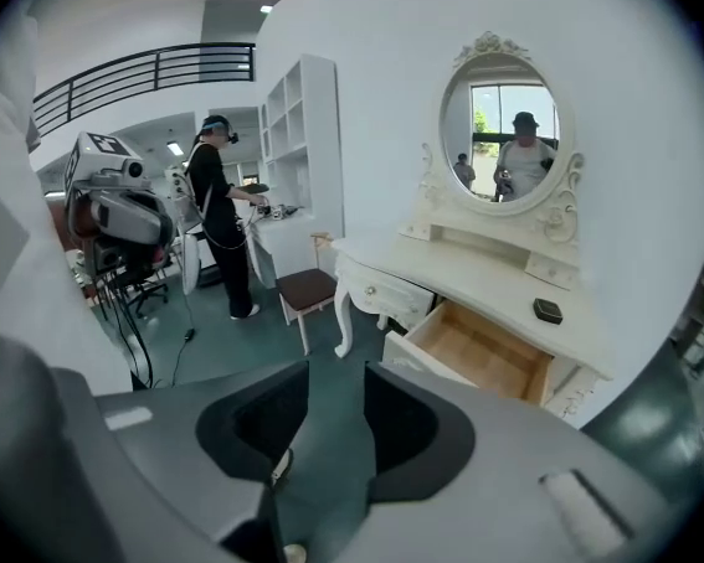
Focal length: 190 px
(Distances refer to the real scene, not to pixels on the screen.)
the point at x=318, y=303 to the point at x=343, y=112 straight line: 1.323 m.
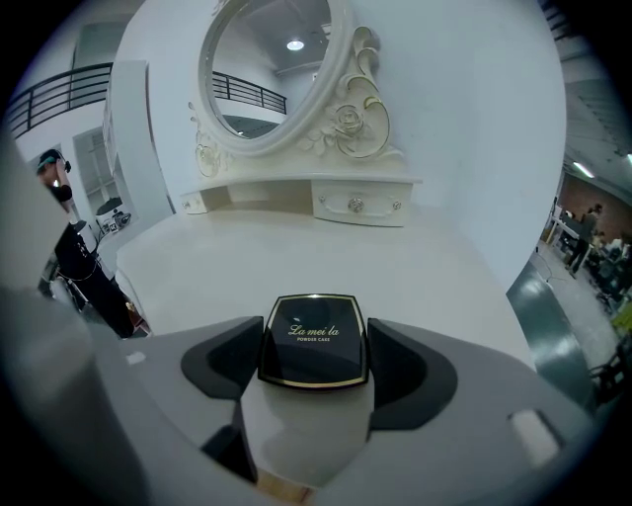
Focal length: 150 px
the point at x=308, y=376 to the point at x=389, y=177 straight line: 0.261 m.
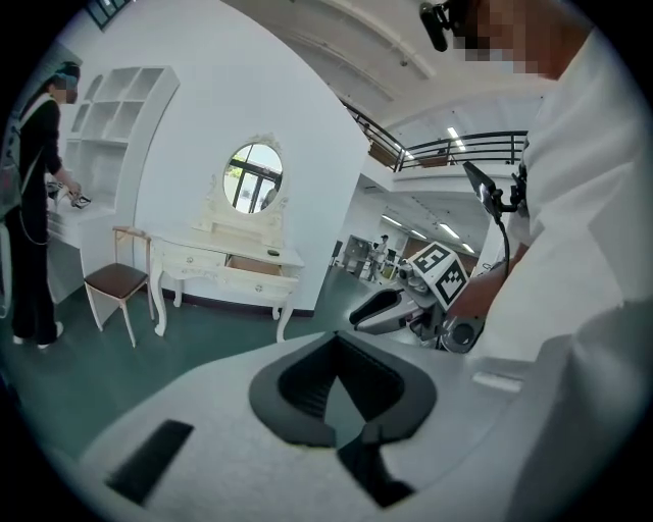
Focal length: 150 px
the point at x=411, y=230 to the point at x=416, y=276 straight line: 5.727 m.
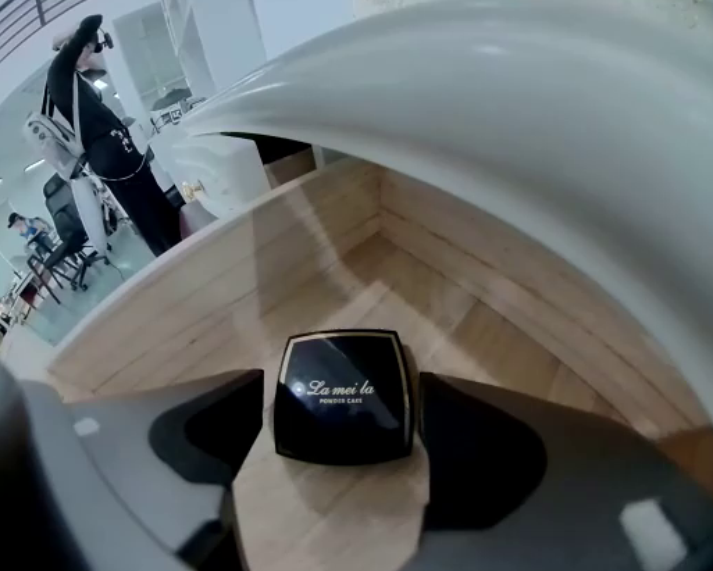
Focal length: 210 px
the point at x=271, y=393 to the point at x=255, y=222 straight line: 0.101 m.
